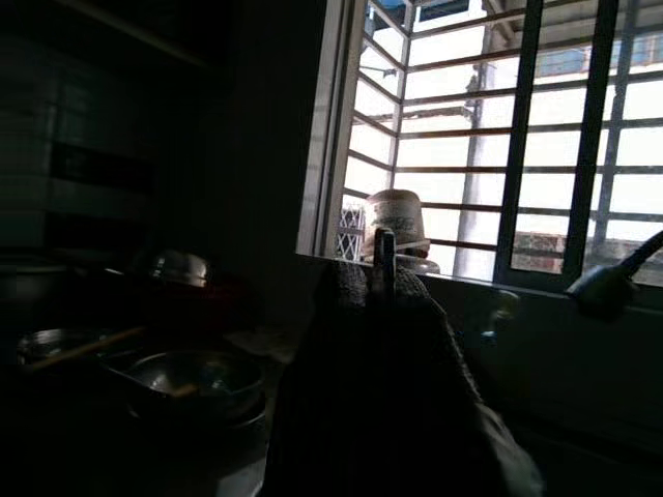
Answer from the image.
Find the depth of the surface at (x=400, y=291).
A: 8.6 centimeters
B: 2.8 centimeters
C: 1.6 centimeters
D: 4.9 centimeters
A
What is the Euclidean distance between the thin metal utensil handle at (x=384, y=261) and the surface at (x=53, y=164)?
A: 193.7 centimeters
B: 439.3 centimeters
C: 128.6 centimeters
D: 291.7 centimeters
C
What's the range from the camera to the surface at (x=515, y=227)?
A: 43.7 centimeters
B: 77.6 centimeters
B
Say the depth of the thin metal utensil handle at (x=384, y=261).
A: 5.8 centimeters
B: 2.2 centimeters
C: 9.5 centimeters
D: 3.6 centimeters
C
in the picture how much farther away the surface at (x=334, y=75) is than the surface at (x=618, y=107)
A: 15.9 centimeters
B: 111.4 centimeters
C: 30.4 centimeters
D: 58.2 centimeters
C
In this photo, does the surface at (x=402, y=98) lie less than 200 centimeters from the point the shot was taken from?
A: Yes
B: No
A
Tell me the distance between the camera and the surface at (x=53, y=164).
A: 111.8 centimeters
B: 33.9 centimeters
C: 18.6 centimeters
D: 61.5 centimeters
A
